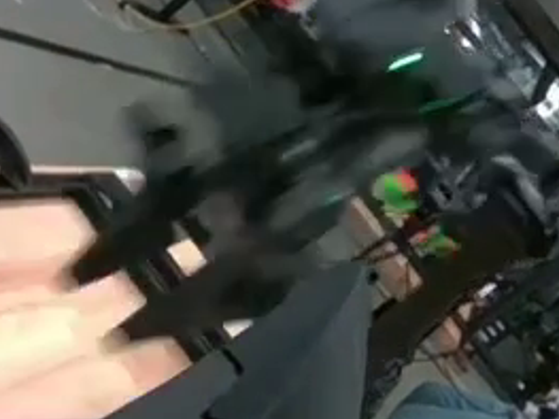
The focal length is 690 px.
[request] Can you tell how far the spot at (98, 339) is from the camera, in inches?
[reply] 27.9 in
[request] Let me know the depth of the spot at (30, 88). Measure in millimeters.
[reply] 2849 mm
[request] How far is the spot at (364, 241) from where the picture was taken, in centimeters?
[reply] 206.6 cm
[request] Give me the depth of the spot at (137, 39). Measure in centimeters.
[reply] 412.8 cm
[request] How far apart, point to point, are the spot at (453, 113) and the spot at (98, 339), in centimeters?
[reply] 48.2 cm
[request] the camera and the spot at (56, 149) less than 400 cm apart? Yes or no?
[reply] yes
